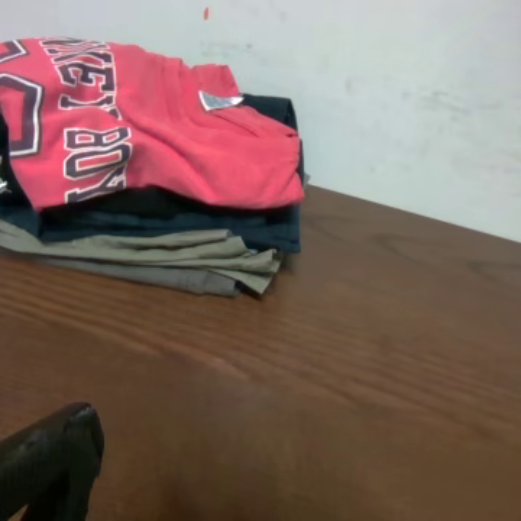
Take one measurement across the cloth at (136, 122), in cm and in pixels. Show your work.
True span ≈ 19.9 cm
Edges: (8, 123), (277, 122)
Apparent span = √((277 - 8)² + (123 - 122)²) = 269 px
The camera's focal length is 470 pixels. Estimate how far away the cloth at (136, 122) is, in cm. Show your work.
Depth = focal length × true span / apparent span = 470 × 19.9 / 269 = 34.8 cm
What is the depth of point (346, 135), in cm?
58.8
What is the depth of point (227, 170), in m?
0.364
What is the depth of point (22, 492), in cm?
7.0
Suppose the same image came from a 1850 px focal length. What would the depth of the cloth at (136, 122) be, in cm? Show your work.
Depth = focal length × true span / apparent span = 1850 × 19.9 / 269 = 136.9 cm
